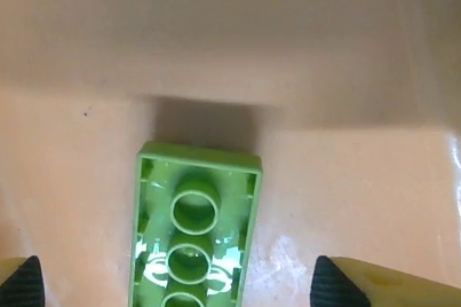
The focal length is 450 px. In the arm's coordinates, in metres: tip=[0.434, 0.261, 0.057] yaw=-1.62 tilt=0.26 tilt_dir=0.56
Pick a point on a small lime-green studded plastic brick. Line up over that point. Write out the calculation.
Small lime-green studded plastic brick: pixel (196, 194)
Going straight down, the gripper lands at: (192, 218)
Gap right in the picture ≈ 0.001 m
Gap up in the picture ≈ 0.007 m
Picture right, in the arm's axes = (cos(yaw), sin(yaw)) = (cos(-1.62), sin(-1.62)) = (-0.049, -0.999)
Picture up, in the arm's axes = (-sin(yaw), cos(yaw)) = (0.999, -0.049)
Move = gap right · picture right + gap up · picture up = 0.001 · (-0.049, -0.999) + 0.007 · (0.999, -0.049) = (0.007, -0.001) m
Goal = tip + move = (0.434, 0.261) + (0.007, -0.001) = (0.441, 0.260) m
Length of the move = √(0.007² + (-0.001)²) = 0.007 m
Lined up before the move (within 0.02 m)? 0.007 < 0.02, so yes
